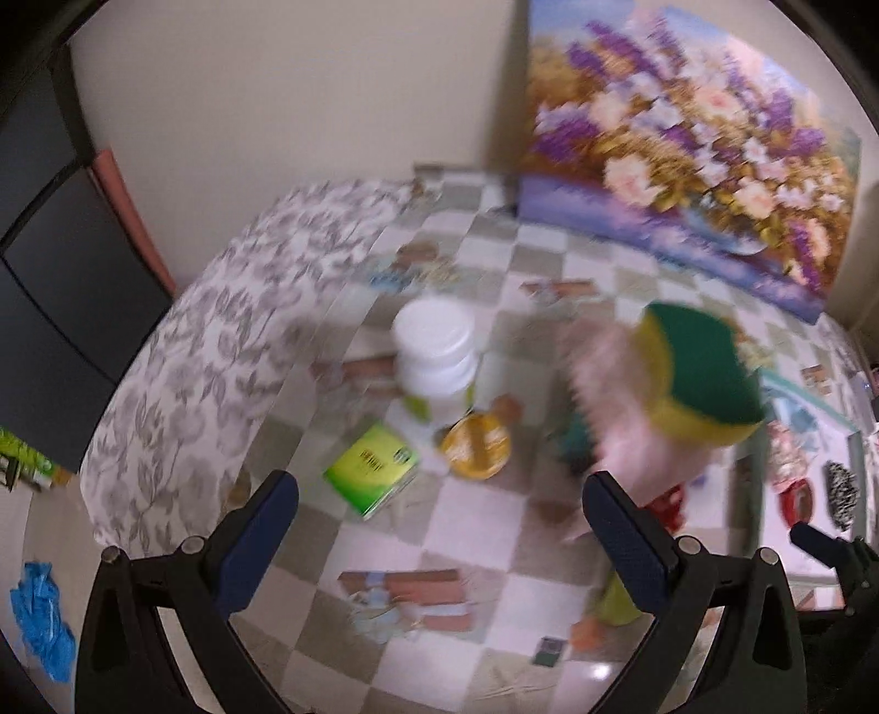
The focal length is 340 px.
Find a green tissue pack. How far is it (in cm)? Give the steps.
Location: (379, 462)
Edge pixels: (351, 446), (395, 492)
Size in pixels = √((395 - 351)² + (492 - 446)²) = 64 px
True size ≈ 4.9 cm
Depth = focal length × true size / size in pixels = 340 × 4.9 / 64 = 26.0 cm
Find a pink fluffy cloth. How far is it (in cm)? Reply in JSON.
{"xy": [608, 380], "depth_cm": 18.6}
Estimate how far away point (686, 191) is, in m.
0.31
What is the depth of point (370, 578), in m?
0.22
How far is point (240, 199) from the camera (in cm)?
68.0
